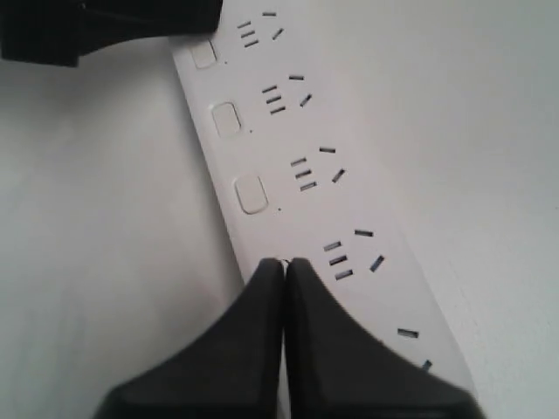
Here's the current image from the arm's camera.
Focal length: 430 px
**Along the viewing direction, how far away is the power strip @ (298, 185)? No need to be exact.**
0.20 m

